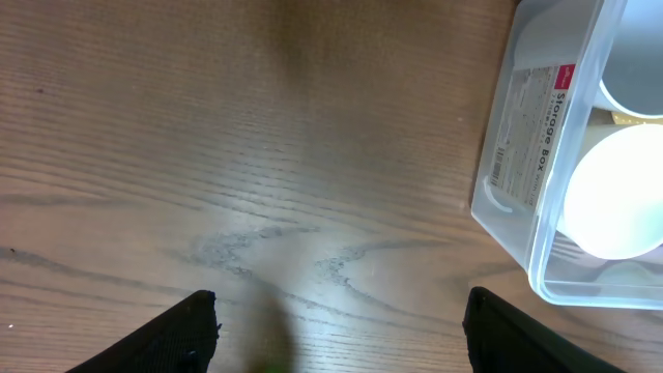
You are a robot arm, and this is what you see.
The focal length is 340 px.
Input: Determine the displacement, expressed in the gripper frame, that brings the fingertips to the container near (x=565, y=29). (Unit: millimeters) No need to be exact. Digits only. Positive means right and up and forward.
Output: 123, 70, 125
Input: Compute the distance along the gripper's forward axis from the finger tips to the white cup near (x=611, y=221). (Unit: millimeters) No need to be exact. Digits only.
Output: 88
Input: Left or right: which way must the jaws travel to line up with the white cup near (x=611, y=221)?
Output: right
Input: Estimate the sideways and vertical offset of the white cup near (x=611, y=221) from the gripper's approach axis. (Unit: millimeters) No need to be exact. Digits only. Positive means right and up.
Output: 155, -26
